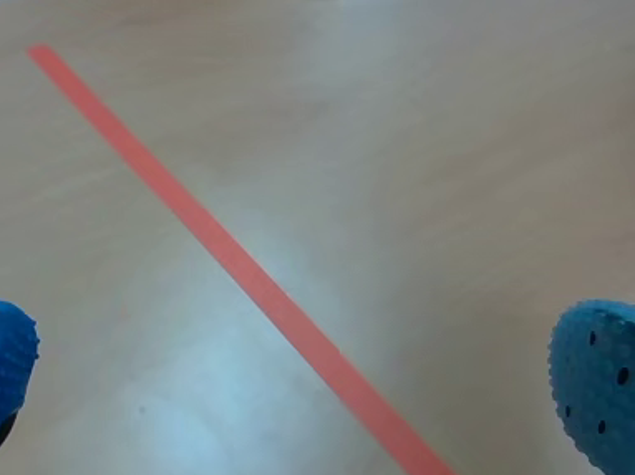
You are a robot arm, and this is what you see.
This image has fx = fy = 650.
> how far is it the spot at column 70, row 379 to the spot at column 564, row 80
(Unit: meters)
Around 0.45 meters, point to point.
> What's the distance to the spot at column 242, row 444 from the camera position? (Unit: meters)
The depth is 0.31 meters.
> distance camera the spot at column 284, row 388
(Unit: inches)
Estimated at 13 inches.
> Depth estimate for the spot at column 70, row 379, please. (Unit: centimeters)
Depth: 32 centimeters.
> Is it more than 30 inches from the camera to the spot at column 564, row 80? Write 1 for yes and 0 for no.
0
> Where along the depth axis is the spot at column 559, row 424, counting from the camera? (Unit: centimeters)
35 centimeters.
